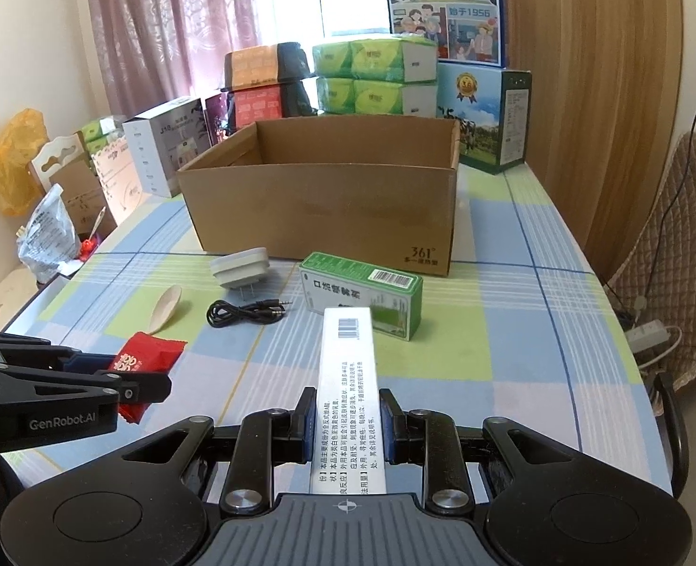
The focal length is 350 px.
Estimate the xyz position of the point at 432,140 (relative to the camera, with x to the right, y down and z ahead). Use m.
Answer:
(0.125, -0.214, 0.486)

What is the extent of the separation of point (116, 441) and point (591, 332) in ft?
1.574

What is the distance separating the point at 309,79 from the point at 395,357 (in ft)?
2.004

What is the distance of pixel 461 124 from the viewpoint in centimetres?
60.0

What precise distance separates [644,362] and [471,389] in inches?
24.24

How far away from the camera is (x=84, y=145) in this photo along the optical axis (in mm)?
1206

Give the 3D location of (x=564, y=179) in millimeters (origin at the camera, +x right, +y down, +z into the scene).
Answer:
(535, -269, 734)

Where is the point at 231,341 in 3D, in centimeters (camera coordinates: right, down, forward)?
(-11.7, 5.8, 33.9)

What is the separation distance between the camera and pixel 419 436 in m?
0.090

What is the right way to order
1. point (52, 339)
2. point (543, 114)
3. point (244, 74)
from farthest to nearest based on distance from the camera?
point (543, 114) > point (244, 74) > point (52, 339)

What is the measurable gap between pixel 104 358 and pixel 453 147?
0.402 m

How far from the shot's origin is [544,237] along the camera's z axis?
1.446 ft

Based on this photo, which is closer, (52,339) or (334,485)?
(334,485)

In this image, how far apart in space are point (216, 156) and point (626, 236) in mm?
1040

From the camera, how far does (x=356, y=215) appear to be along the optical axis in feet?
1.214

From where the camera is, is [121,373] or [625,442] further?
[625,442]

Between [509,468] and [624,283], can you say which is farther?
[624,283]

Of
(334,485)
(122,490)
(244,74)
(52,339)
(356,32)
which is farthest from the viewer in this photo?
(356,32)

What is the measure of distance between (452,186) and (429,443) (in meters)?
0.286

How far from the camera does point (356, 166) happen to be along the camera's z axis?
33.2cm

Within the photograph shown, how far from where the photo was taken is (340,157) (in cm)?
54.9

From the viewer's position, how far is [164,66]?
1335mm

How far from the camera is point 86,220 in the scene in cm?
108.4
